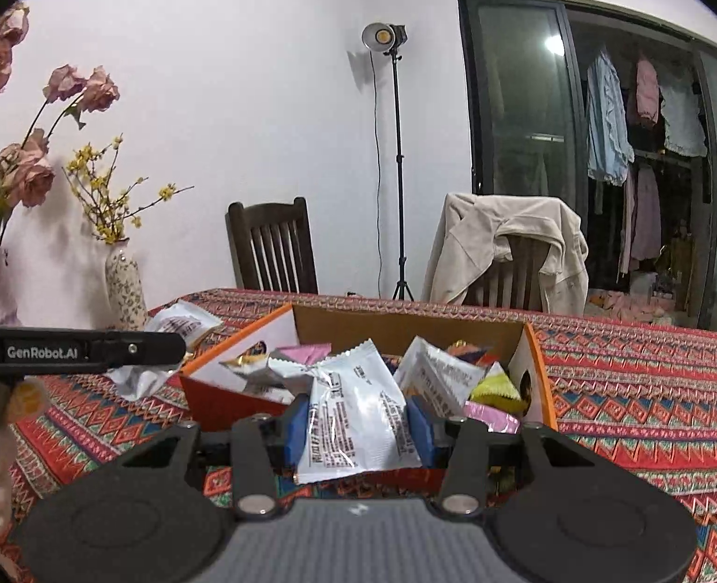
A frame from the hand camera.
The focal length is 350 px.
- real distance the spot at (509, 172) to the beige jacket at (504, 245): 1.0 m
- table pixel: (639, 390)
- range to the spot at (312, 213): 1.4 m
